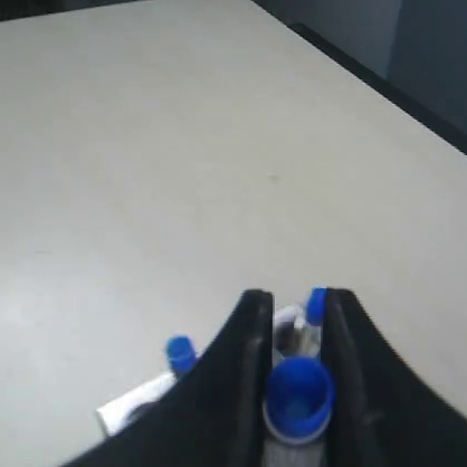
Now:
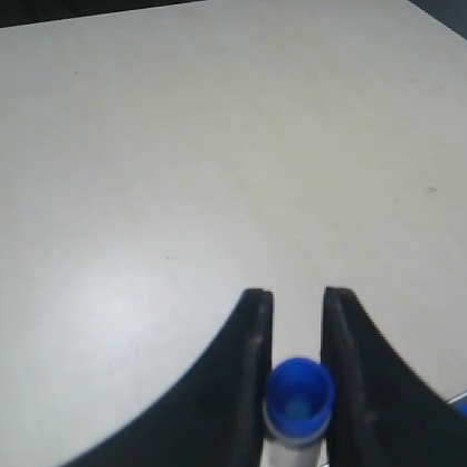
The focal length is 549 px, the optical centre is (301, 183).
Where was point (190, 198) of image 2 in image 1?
[52, 202]
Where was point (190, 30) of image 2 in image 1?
[53, 44]
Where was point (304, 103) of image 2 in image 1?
[163, 109]
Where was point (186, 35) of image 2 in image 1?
[48, 48]
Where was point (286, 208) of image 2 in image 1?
[144, 204]
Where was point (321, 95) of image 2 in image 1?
[179, 101]
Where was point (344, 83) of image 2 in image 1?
[202, 89]
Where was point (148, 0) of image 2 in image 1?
[21, 6]
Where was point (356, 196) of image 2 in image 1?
[208, 189]
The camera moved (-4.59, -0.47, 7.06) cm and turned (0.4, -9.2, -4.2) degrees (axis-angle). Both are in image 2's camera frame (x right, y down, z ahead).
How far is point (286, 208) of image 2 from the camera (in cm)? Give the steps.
Match in image 1: (144, 204)
Lens distortion: small
With the camera's turn undone = (144, 204) rotated by (-0.4, 9.2, 4.2) degrees = (235, 199)
Parallax in x = 235 − 286 = -51 px
Pixels from centre = 235 − 301 = -66 px
Depth = (focal length × move right − pixels from centre × move ahead) ÷ parallax = (549 × (-4.59) − (-66) × 7.06) ÷ (-51) = (-2519.91 − (-465.96)) ÷ (-51) = -2053.95 ÷ (-51) = 40.3 cm
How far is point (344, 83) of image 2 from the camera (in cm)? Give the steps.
Match in image 1: (202, 89)
Lens distortion: small
With the camera's turn undone = (202, 89) rotated by (-0.4, 9.2, 4.2) degrees = (298, 91)
Parallax in x = 298 − 344 = -46 px
Pixels from centre = 298 − 301 = -3 px
Depth = (focal length × move right − pixels from centre × move ahead) ÷ parallax = (549 × (-4.59) − (-3) × 7.06) ÷ (-46) = (-2519.91 − (-21.18)) ÷ (-46) = -2498.73 ÷ (-46) = 54.3 cm
